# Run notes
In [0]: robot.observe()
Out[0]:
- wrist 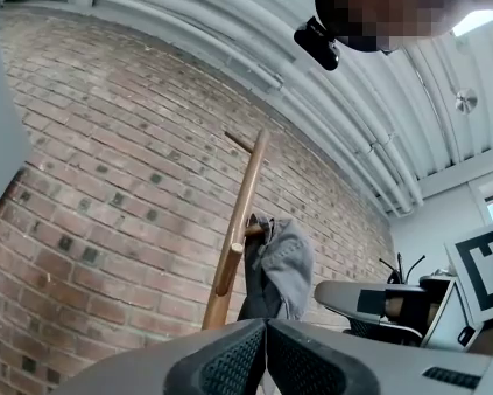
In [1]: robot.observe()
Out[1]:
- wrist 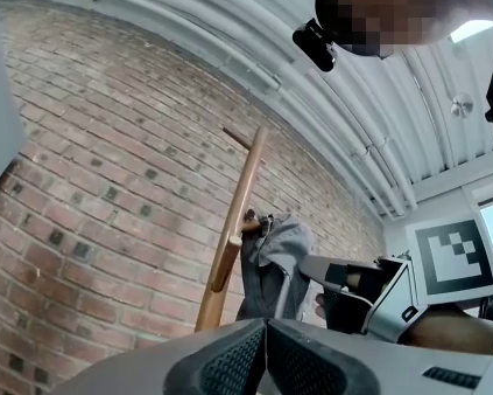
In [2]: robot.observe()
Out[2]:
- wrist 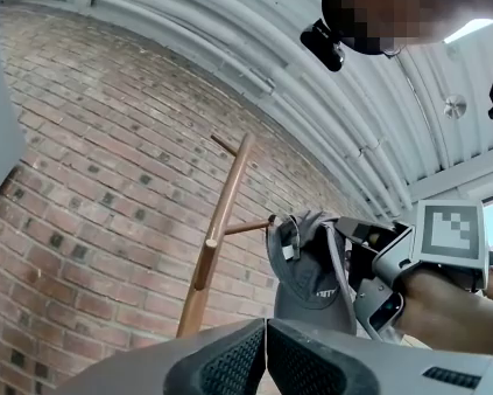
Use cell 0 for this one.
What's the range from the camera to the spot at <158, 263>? Depth: 45.1 cm.
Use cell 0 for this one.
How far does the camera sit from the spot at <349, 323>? The depth is 72.1 cm.
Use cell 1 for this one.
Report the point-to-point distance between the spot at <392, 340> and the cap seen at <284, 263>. Looks like 15.0 cm.
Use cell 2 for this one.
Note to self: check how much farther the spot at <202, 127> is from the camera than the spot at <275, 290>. About 17.6 cm.
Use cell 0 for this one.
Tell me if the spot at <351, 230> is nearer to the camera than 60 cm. No.
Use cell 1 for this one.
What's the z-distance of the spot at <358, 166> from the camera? The depth is 146.5 cm.
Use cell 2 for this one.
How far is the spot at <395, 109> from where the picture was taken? The depth is 126.0 cm.
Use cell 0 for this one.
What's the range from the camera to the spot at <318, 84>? Roughly 125.7 cm.
